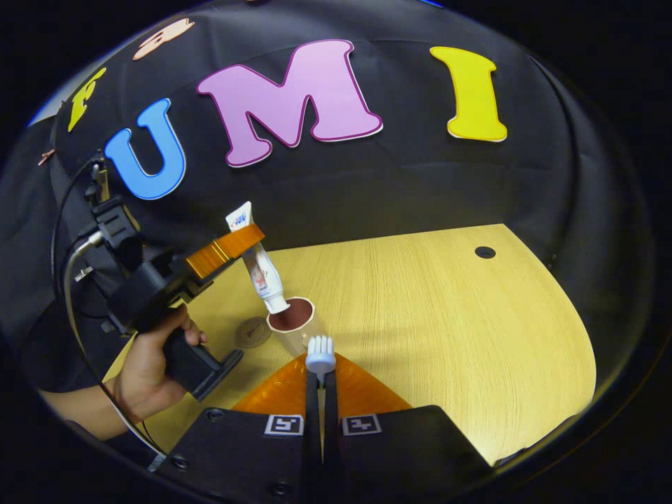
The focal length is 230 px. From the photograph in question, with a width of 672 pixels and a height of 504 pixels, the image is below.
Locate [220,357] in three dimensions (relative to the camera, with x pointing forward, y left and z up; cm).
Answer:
(35.8, 22.5, -23.7)

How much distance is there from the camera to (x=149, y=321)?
122 millimetres

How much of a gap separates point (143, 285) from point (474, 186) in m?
0.59

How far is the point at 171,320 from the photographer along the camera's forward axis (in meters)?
0.15

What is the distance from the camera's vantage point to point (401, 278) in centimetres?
44.4

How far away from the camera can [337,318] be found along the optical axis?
39.5cm

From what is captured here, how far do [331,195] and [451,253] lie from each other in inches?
12.39

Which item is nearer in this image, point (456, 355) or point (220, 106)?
point (456, 355)

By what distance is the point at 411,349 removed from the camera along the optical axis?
0.29 meters

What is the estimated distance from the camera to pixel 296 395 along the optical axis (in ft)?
0.28

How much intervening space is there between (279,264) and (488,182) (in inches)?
23.82

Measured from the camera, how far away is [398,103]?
0.34 metres

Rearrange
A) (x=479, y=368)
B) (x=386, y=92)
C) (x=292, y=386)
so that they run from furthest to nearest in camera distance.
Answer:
(x=386, y=92)
(x=479, y=368)
(x=292, y=386)

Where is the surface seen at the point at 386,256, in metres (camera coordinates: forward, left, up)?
(0.527, -0.121, -0.012)

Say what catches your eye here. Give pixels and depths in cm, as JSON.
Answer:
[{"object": "white-bristled toothbrush", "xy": [320, 353], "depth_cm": 11.8}, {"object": "cream cup", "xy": [291, 323], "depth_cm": 34.8}, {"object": "tan coaster", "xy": [253, 332], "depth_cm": 40.9}, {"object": "light yellow wood-grain desktop", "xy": [443, 329], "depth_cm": 30.8}]

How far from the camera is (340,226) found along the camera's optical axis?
584 mm

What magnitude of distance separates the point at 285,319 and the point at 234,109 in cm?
49.0

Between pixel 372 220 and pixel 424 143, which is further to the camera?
pixel 372 220
